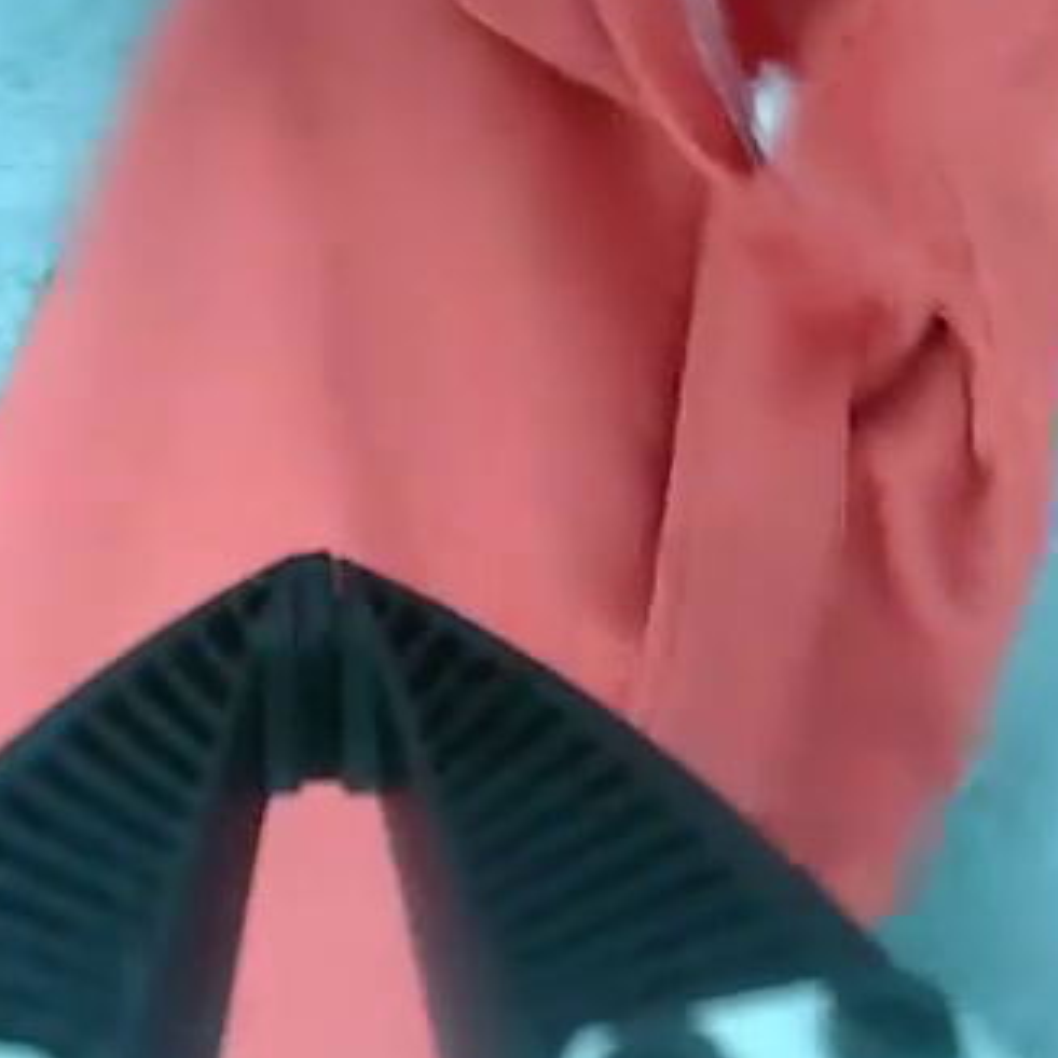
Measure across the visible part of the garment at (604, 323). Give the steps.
Physical span ~ 13.9 cm
Edges: (132, 93), (1039, 536)
Apparent span = sqrt((1039 - 132)**2 + (536 - 93)**2) = 1009 px
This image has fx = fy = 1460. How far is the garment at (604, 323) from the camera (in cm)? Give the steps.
Depth = focal length * physical span / apparent span = 1460 * 13.9 / 1009 = 20.1 cm
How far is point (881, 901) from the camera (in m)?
0.21
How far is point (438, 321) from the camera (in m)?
0.20
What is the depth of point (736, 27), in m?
0.19
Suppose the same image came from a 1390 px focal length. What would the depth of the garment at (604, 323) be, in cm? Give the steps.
Depth = focal length * physical span / apparent span = 1390 * 13.9 / 1009 = 19.1 cm
